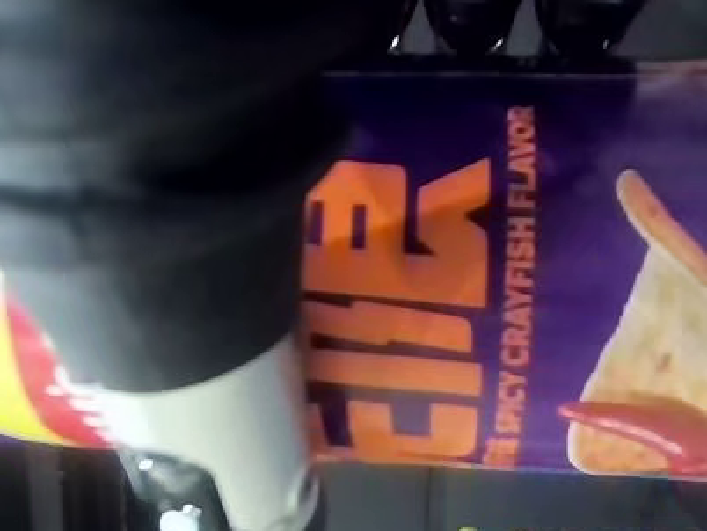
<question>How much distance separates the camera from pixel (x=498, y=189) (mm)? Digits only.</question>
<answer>75</answer>
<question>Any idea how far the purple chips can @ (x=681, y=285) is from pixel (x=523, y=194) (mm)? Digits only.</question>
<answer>27</answer>
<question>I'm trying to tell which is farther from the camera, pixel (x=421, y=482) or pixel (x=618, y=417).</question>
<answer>pixel (x=421, y=482)</answer>
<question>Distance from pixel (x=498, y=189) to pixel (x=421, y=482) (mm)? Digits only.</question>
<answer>402</answer>
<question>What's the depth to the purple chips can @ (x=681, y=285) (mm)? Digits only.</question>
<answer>74</answer>
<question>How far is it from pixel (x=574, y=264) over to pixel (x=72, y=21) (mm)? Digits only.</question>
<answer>66</answer>
